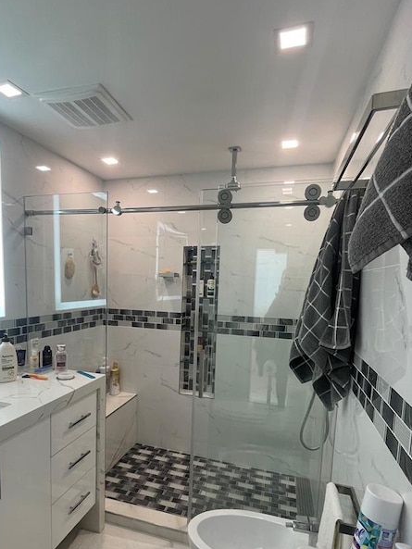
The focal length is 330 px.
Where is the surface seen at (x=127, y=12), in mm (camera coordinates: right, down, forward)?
(-271, -851, 1191)

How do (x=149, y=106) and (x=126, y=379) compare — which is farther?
(x=126, y=379)

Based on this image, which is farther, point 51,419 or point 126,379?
point 126,379

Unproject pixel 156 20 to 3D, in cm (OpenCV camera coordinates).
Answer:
(-18, -85, 123)

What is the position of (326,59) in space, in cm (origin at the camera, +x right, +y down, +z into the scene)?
(45, -81, 145)

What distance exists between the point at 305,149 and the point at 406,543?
86.1 inches

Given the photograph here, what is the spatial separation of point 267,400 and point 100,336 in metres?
1.32

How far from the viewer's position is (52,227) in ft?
7.05

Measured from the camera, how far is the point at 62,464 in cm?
143

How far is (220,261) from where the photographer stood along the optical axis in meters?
2.30

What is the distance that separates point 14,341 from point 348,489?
1822mm

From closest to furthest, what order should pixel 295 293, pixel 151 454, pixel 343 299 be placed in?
pixel 343 299 → pixel 295 293 → pixel 151 454

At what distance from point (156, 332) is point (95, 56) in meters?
2.02

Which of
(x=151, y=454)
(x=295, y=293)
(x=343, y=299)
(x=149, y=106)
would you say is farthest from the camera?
(x=151, y=454)

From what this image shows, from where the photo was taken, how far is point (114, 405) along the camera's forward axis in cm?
258

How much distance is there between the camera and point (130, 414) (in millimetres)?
2718

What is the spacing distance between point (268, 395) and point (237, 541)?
96cm

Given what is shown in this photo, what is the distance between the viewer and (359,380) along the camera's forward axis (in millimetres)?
1187

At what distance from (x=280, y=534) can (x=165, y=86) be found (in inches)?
82.4

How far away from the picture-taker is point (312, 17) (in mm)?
1255

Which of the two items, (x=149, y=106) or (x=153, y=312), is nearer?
(x=149, y=106)

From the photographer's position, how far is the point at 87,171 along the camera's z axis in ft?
9.15

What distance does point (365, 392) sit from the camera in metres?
1.09
